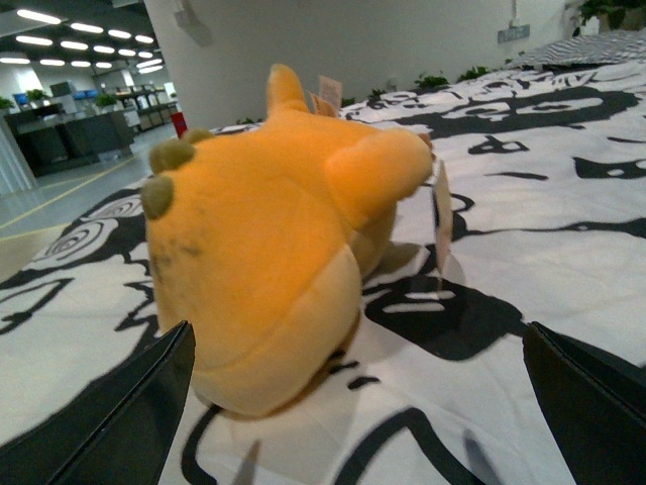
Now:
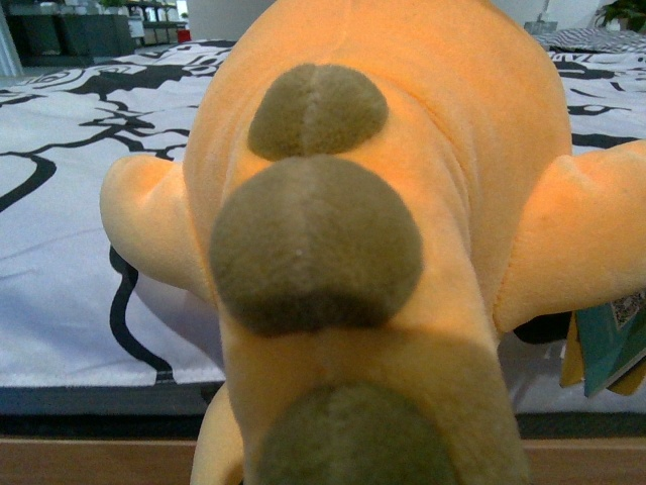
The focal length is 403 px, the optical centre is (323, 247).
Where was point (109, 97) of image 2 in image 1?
[133, 256]
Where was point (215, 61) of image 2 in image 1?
hidden
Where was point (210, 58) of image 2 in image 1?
hidden
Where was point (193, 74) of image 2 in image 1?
hidden
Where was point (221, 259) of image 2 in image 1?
moved
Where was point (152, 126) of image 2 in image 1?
hidden
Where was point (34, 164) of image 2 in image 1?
hidden
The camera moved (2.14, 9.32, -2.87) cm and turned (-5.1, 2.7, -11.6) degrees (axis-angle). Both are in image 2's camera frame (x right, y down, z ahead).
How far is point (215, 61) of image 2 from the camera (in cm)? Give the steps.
Same point in image 1: hidden, so can't triangulate
Depth by eye ~ 74.6 cm
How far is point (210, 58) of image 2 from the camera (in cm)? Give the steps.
Same point in image 1: hidden, so can't triangulate
Depth by eye ~ 77.4 cm
